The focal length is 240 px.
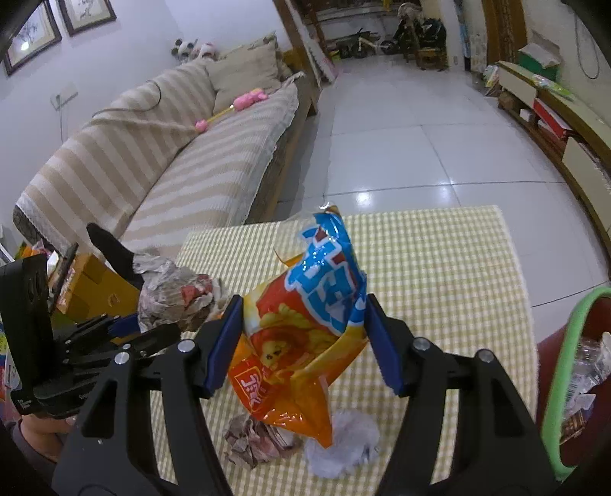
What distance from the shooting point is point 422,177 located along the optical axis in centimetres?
91.8

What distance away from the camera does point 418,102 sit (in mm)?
1383

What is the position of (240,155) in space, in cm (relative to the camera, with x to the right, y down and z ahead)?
(-20.8, -27.3, 70.5)

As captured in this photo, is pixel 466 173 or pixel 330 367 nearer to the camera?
pixel 330 367

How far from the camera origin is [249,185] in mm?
649

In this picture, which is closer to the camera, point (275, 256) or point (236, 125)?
point (275, 256)

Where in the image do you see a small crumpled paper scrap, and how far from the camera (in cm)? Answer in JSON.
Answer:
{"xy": [256, 439], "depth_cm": 13.7}

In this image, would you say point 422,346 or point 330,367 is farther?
point 330,367

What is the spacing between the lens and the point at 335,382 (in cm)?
19.4

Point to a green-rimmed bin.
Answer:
(561, 382)

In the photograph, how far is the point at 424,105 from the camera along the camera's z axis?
134.4 cm

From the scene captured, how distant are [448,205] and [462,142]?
0.54 meters

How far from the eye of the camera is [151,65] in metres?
1.01

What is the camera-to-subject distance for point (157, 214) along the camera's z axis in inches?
26.01

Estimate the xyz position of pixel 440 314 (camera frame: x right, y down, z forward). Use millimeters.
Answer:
(137, 76, 201)

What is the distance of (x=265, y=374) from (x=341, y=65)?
3.86 metres

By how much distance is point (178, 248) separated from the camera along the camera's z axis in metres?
0.49

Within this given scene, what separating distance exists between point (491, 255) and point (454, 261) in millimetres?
53

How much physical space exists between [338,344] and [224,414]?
0.687 ft

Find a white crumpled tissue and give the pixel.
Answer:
(343, 446)
